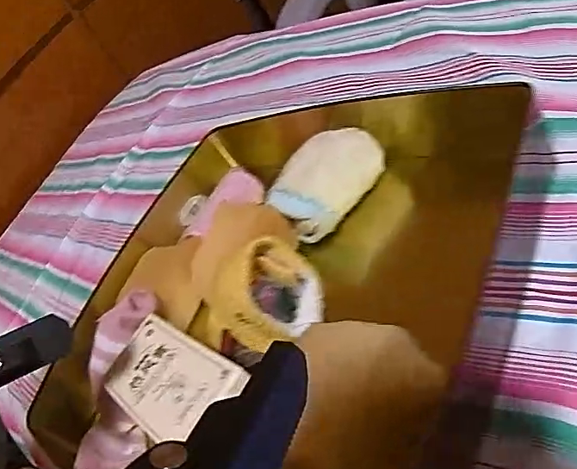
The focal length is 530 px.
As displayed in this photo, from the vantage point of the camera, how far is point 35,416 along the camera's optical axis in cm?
29.9

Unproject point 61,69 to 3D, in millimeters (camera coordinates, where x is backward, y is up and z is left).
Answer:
(-947, 306, 468)

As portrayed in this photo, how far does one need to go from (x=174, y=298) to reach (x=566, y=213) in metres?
0.243

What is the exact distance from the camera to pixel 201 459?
0.084 m

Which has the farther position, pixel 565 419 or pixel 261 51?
pixel 261 51

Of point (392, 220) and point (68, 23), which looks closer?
point (392, 220)

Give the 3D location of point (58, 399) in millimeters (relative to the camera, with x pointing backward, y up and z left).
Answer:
(-316, -106, 159)

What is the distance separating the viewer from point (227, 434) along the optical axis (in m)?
0.089

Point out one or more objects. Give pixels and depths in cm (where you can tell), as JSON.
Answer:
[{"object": "gold tin tray", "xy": [493, 202]}, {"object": "cream rolled sock", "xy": [329, 176], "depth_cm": 32.0}, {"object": "cream printed box", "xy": [170, 374], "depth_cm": 24.5}]

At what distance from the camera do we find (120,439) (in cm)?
27.9

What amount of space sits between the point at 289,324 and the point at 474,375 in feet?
0.337

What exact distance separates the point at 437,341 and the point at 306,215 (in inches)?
4.27

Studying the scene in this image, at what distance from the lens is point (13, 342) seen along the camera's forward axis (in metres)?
0.195

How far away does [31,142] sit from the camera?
3.013 feet

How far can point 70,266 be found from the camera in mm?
548

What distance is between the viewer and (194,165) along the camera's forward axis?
42.0 cm

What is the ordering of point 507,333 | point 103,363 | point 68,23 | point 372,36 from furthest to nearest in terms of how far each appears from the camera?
point 68,23 > point 372,36 > point 103,363 > point 507,333

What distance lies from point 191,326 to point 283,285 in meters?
0.098
